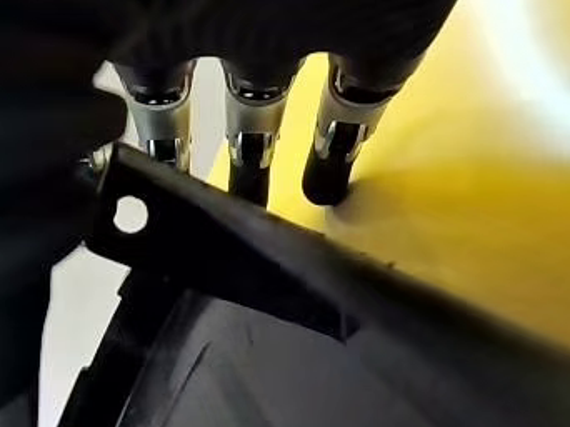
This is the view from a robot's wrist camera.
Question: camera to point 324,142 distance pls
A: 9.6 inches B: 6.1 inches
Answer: B: 6.1 inches

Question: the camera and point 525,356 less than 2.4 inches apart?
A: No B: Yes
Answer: A: No

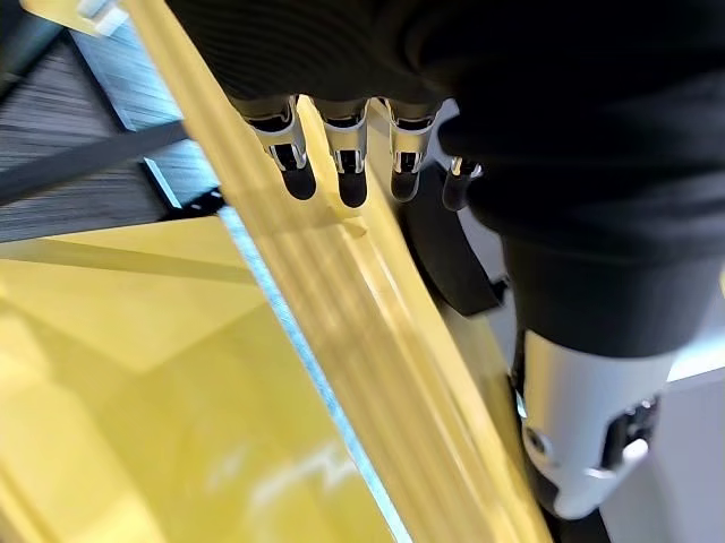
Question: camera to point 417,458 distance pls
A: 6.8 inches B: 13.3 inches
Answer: A: 6.8 inches

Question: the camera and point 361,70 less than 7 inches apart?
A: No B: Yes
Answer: B: Yes

